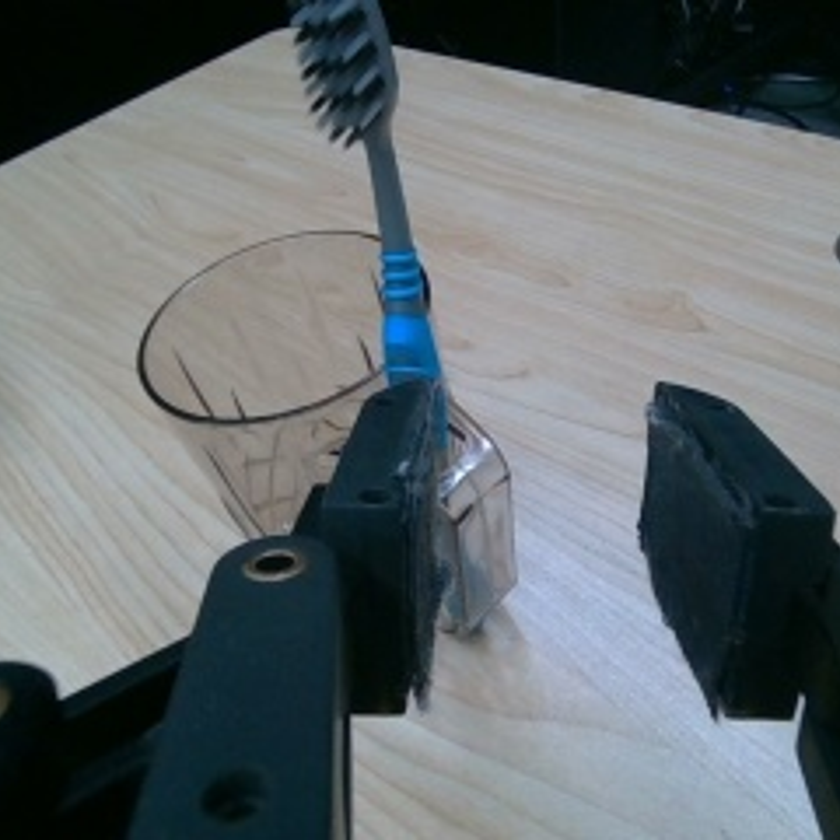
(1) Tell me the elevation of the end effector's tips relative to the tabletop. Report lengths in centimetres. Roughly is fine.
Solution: ~13 centimeters
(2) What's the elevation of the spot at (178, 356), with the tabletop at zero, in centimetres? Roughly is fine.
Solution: ~9 centimeters
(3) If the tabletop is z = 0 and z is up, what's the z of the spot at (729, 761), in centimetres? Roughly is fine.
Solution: ~0 centimeters
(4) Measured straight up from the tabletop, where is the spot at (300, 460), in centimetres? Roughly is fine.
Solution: ~8 centimeters
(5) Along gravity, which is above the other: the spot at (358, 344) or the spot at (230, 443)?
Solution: The spot at (230, 443)
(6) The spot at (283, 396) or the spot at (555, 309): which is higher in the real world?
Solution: The spot at (283, 396)
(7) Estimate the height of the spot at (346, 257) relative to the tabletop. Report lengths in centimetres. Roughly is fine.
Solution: ~9 centimeters
